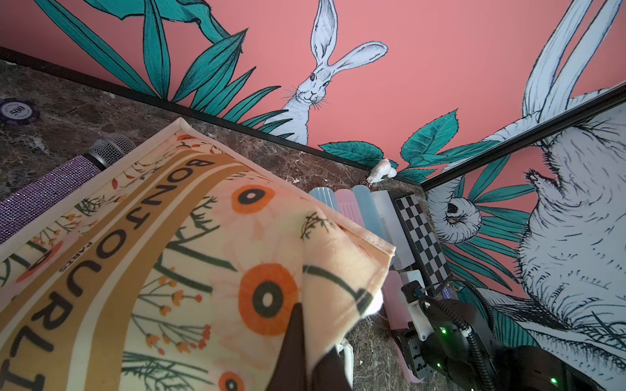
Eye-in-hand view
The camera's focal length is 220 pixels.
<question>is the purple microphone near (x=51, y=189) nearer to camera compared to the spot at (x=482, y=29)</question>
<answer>Yes</answer>
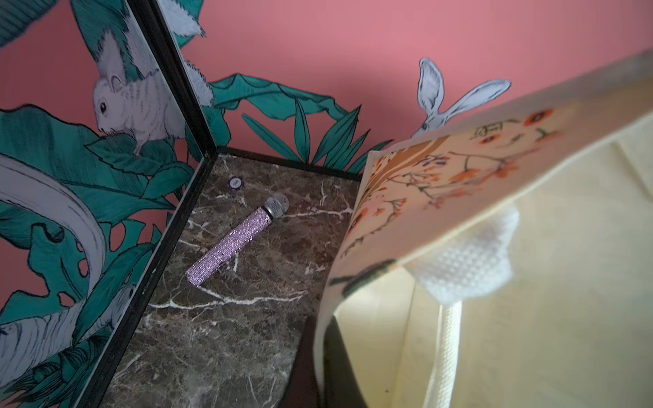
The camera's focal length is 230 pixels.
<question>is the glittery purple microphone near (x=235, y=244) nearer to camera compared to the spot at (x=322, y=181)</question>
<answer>Yes</answer>
